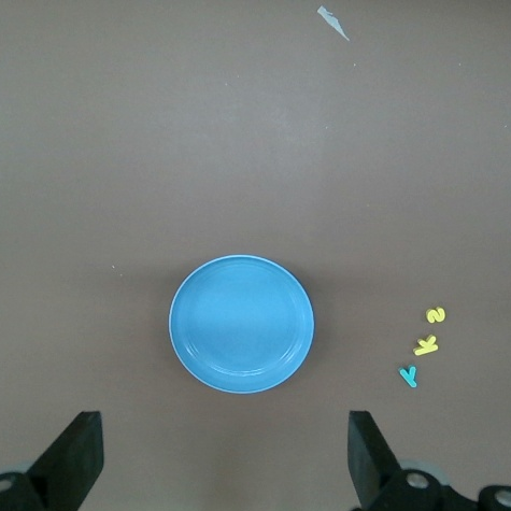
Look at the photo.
Prompt: The blue plate width?
[A] 0.132 m
[B] 0.197 m
Response: B

Prompt: Depth of the blue plate from the viewer?
[A] 0.587 m
[B] 0.057 m
[C] 0.270 m
[D] 0.124 m
Response: A

